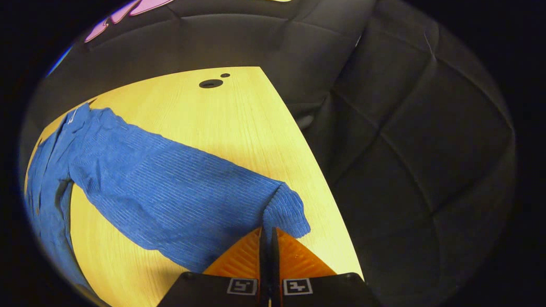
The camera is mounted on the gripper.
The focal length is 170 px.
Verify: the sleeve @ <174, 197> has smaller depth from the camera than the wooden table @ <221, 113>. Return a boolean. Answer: True
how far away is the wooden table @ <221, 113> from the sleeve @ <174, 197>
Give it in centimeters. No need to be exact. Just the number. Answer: 17
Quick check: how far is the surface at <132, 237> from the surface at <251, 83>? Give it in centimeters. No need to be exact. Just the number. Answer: 38
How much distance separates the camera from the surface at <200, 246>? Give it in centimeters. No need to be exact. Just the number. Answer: 11
